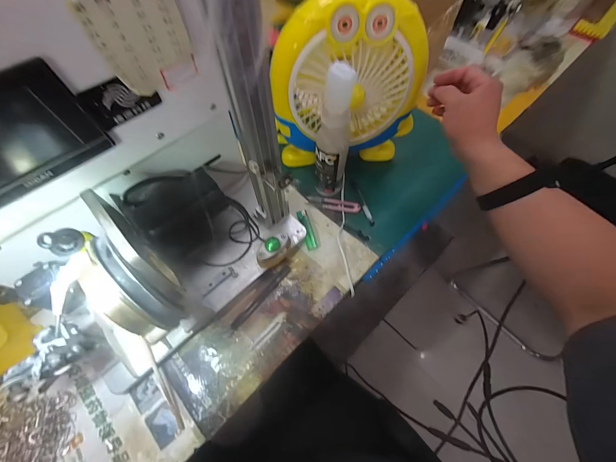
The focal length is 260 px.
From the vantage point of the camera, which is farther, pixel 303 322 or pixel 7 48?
pixel 303 322

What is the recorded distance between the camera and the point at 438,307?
1126 millimetres

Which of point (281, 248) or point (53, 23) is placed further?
point (281, 248)

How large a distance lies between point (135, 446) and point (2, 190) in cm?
32.7

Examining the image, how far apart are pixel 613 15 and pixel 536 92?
13.61 inches

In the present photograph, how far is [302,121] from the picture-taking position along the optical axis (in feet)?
1.421

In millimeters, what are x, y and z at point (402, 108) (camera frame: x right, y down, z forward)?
(160, -206, 440)

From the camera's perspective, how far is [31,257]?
12.59 inches

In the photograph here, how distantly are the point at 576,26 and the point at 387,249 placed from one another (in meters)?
0.901

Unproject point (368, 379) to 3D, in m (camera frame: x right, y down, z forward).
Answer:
(0.232, 0.563, 0.994)

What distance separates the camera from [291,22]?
0.351m

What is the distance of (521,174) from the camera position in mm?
315

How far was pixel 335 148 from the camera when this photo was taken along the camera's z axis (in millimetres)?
392

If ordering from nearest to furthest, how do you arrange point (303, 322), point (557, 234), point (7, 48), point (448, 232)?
point (7, 48) < point (557, 234) < point (303, 322) < point (448, 232)

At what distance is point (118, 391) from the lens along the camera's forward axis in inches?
13.29

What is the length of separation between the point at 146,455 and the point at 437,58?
93.3 cm

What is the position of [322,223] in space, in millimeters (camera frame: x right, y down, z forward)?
(26, -14, 472)

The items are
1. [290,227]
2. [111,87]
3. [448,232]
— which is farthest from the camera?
[448,232]

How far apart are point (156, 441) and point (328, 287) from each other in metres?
0.297

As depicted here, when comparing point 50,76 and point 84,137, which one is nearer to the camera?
point 50,76

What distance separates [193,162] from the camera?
396mm

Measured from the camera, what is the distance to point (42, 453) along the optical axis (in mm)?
322

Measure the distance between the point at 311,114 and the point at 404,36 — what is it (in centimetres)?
16.2
